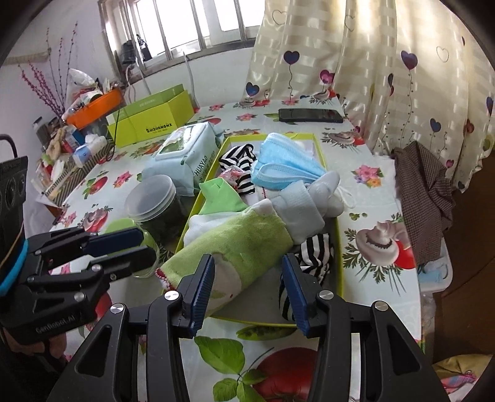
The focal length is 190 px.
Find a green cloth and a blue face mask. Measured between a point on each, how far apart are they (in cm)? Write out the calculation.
Green cloth: pixel (222, 198), depth ~ 19.3 cm
Blue face mask: pixel (282, 164), depth ~ 17.7 cm
Gap across the image ~ 6.7 cm
Depth gap = 19.3 - 17.7 = 1.6 cm
Straight-line distance = sqrt(gap across the image**2 + depth gap**2) = sqrt(6.7**2 + 1.6**2) = 6.9 cm
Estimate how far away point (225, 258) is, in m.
0.136
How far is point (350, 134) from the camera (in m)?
0.343
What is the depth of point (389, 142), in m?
0.507
